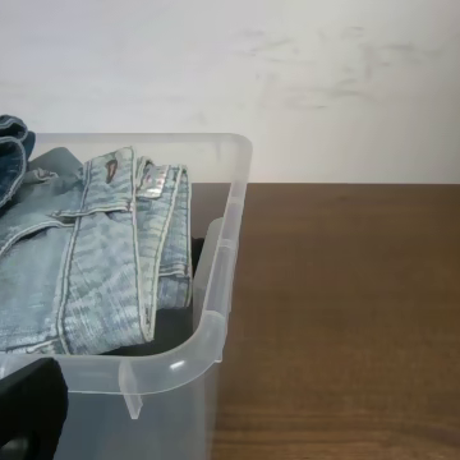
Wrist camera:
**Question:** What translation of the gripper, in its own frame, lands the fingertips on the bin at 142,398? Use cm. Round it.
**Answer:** left 4, down 4 and forward 3

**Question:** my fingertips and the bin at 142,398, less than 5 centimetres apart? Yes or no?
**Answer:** no

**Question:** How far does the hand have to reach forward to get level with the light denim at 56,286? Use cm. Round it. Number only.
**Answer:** 11

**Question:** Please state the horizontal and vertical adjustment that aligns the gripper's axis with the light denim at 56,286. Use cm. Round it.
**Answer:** left 11 and down 4

